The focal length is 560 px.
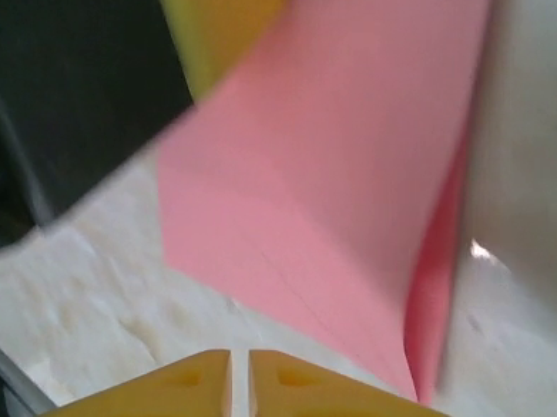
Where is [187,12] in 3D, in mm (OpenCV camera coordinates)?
(-15, -32, 88)

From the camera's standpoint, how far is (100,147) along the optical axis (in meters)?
0.086

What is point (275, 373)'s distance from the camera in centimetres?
8.2

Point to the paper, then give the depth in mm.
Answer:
[352,101], 116 mm

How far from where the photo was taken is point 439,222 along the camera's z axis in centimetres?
11.2

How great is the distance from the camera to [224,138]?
0.472ft

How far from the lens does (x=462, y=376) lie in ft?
0.391

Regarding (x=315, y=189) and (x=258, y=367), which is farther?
(x=315, y=189)

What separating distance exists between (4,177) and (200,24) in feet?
0.130

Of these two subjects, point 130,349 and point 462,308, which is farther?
point 130,349

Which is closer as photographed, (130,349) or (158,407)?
(158,407)

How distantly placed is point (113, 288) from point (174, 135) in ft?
0.262

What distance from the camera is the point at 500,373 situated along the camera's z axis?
11.3cm

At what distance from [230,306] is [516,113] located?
98 mm

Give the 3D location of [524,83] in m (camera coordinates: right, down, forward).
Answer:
(0.040, -0.021, 0.093)

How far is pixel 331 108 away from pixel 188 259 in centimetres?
7.4

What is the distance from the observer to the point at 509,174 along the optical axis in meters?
0.100

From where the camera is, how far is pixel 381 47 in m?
0.108
